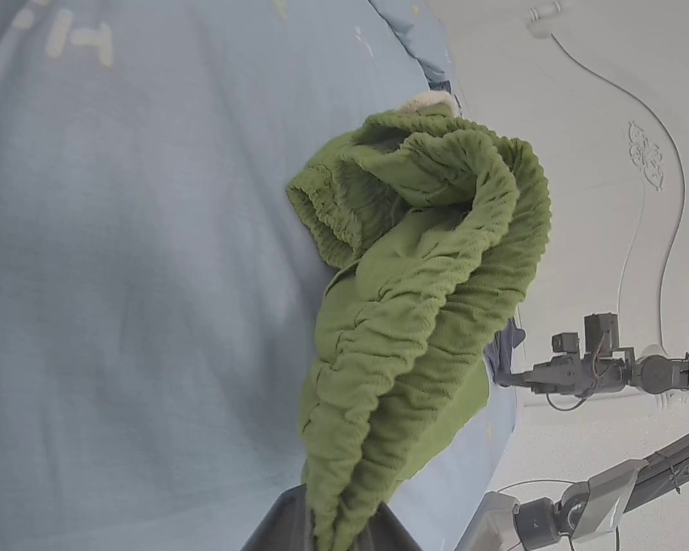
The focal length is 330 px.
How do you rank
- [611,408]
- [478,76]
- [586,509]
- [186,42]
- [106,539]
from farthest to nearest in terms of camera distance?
[478,76]
[611,408]
[586,509]
[186,42]
[106,539]

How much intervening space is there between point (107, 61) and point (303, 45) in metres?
0.20

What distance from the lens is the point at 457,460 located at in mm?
358

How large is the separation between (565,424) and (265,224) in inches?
39.75

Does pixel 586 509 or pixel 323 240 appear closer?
pixel 323 240

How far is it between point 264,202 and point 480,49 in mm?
1411

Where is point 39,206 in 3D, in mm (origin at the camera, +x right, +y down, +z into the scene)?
(-98, -25, 84)

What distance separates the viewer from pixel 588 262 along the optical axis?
2.788ft

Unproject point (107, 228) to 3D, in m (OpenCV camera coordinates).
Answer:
(-0.085, -0.019, 0.104)

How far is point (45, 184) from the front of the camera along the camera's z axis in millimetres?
86

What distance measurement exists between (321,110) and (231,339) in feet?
0.68

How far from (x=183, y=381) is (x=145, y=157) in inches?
3.65

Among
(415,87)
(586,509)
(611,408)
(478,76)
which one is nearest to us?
(586,509)

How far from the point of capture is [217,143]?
159 millimetres

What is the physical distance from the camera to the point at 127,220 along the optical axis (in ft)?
0.36

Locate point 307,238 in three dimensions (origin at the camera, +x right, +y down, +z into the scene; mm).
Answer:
(-22, -23, 206)

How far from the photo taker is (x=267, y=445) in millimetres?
141

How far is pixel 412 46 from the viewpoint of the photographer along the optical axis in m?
0.69

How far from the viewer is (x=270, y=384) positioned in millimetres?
152

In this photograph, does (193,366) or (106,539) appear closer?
(106,539)

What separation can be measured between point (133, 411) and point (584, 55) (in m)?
1.48

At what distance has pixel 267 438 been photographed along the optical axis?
0.14m

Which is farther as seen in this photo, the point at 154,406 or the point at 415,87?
the point at 415,87
